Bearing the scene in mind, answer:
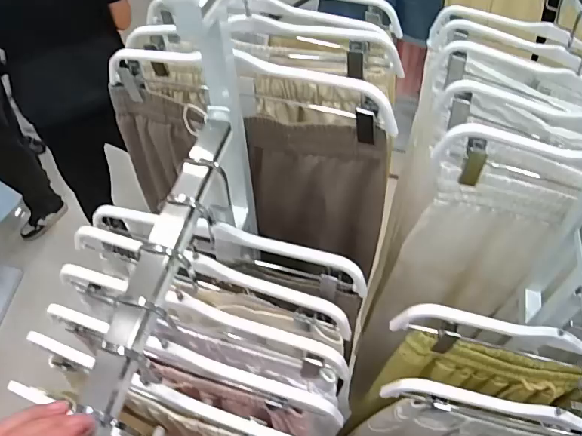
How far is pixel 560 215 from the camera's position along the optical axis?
1.564 feet

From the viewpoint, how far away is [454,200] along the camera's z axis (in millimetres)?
499

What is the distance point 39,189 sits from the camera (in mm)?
1924

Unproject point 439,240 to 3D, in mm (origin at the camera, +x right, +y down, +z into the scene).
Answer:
(185, 23, 558)

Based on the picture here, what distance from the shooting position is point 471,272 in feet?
1.949

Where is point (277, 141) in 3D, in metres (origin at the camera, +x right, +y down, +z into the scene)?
(-0.015, -0.091, 0.548)

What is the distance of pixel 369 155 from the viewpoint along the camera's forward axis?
20.12 inches

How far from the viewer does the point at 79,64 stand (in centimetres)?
113.5

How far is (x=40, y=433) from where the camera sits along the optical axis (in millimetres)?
217

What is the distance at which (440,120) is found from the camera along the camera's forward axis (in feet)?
1.724

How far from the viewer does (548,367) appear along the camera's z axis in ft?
1.597

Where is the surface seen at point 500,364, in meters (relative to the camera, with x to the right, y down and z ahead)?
(0.256, 0.161, 0.495)
